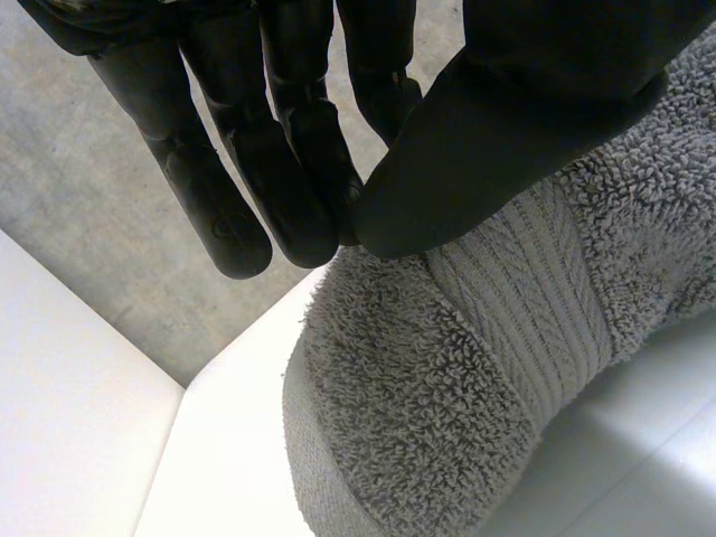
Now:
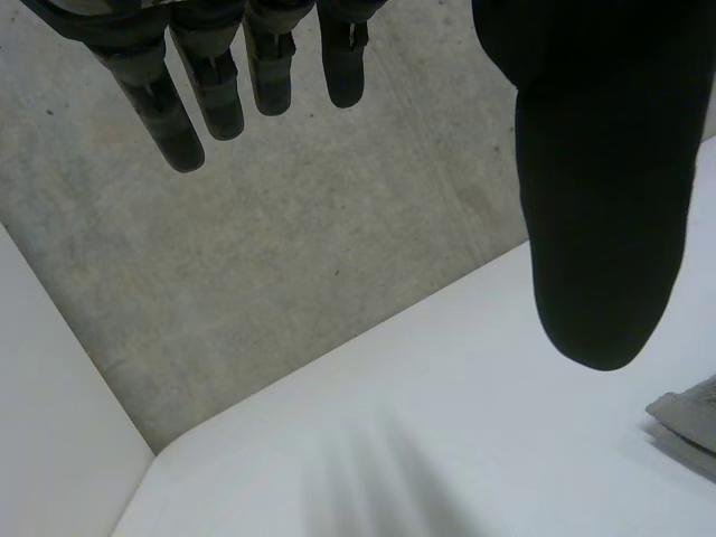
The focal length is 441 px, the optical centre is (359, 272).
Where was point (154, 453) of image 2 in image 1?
[184, 387]
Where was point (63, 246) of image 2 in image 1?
[34, 207]
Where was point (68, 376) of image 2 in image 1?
[79, 330]
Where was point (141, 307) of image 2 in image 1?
[131, 252]
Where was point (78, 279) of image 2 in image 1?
[60, 237]
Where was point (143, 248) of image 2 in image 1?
[116, 193]
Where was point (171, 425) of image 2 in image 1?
[193, 359]
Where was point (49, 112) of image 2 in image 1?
out of view
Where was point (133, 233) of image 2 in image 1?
[101, 179]
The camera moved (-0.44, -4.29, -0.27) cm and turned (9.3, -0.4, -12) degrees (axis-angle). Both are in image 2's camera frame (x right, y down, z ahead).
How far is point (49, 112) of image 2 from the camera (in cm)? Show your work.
In image 1: out of view, so can't triangulate
Depth ≈ 57.1 cm
